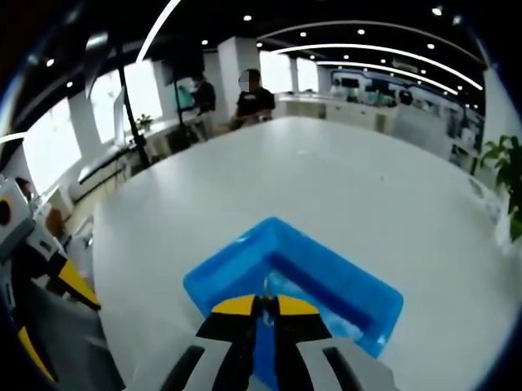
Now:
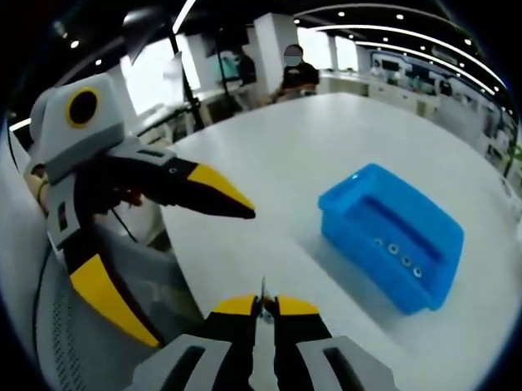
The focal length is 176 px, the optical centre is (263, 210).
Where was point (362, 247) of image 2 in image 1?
hidden
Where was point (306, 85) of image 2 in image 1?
[263, 110]
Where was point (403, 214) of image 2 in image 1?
[317, 276]
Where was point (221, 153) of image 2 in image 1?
[146, 203]
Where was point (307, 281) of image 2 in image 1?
hidden
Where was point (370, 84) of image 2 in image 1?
[328, 104]
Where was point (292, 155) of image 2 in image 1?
[206, 204]
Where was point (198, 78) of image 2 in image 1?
[160, 105]
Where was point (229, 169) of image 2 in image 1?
[147, 223]
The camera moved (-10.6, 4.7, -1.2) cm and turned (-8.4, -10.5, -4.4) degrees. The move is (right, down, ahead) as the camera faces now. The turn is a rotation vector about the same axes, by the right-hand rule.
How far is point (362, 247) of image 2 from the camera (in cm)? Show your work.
Same point in image 1: hidden, so can't triangulate
Depth ≈ 14.8 cm
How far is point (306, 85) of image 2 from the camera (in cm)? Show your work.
Same point in image 1: (263, 110)
Lens distortion: too large to triangulate
Depth ≈ 160.5 cm
